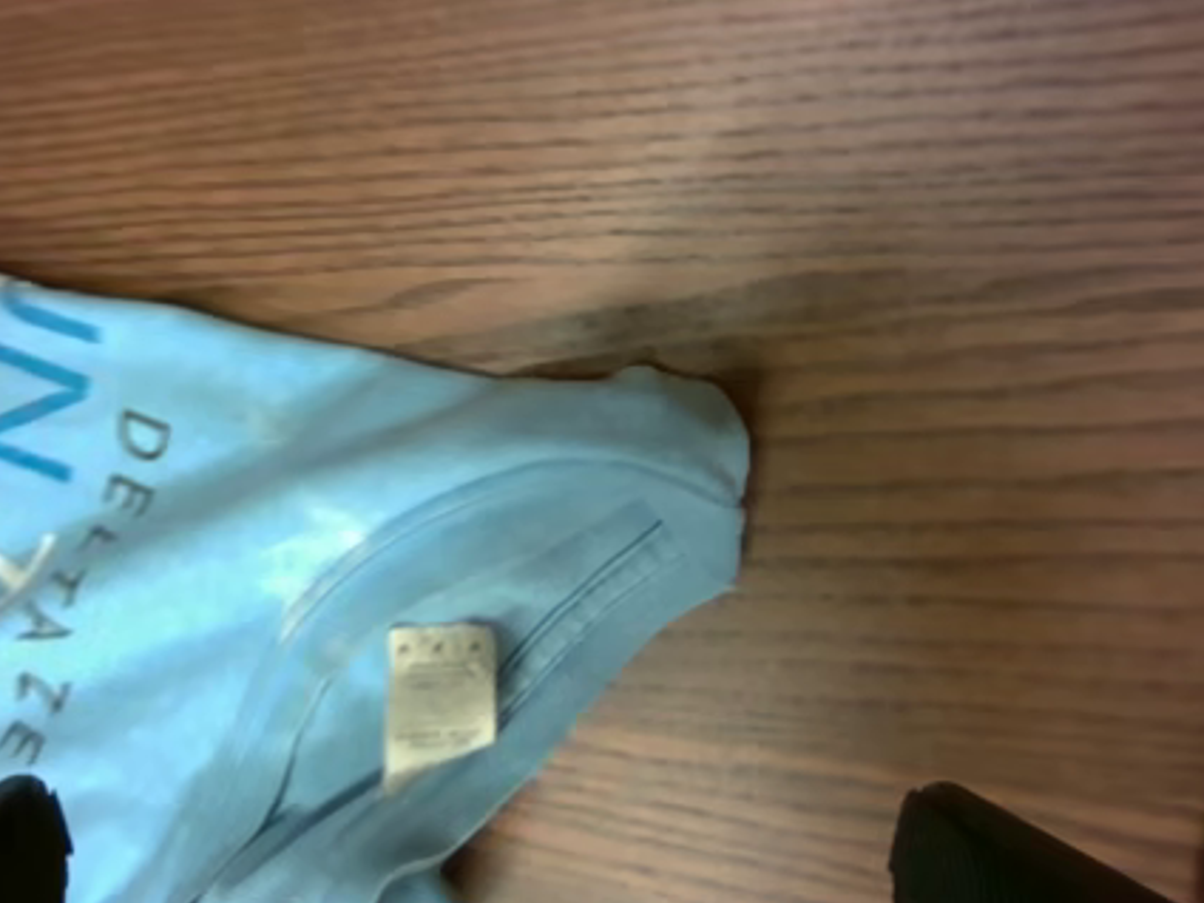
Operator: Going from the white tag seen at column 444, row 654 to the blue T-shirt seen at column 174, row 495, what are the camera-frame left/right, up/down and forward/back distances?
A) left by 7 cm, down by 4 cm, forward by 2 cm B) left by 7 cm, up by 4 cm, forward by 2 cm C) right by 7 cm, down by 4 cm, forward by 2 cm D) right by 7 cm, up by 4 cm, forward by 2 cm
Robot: B)
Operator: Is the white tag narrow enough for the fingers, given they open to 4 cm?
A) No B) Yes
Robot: B)
